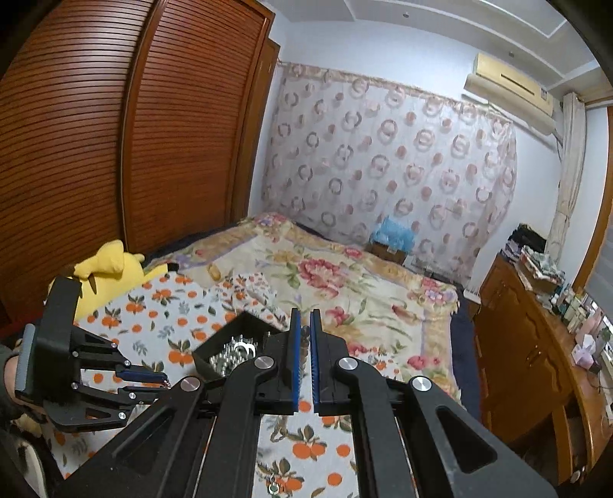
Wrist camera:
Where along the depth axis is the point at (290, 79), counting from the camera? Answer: It's about 180.2 cm away.
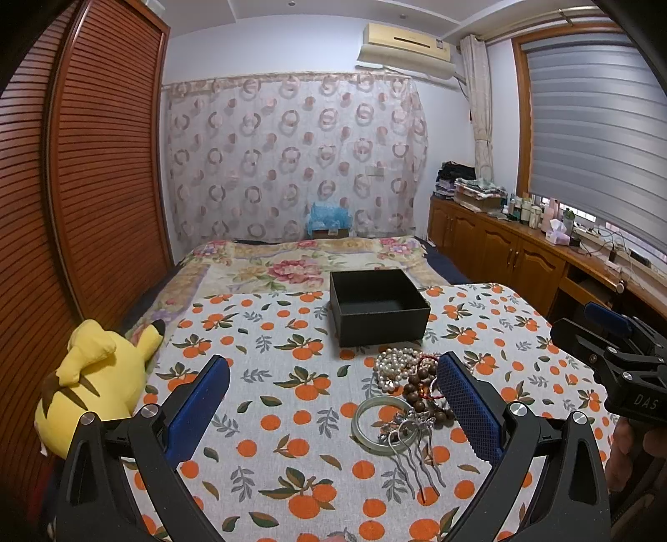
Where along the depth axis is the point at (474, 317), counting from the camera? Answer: It's about 40.9 cm away.
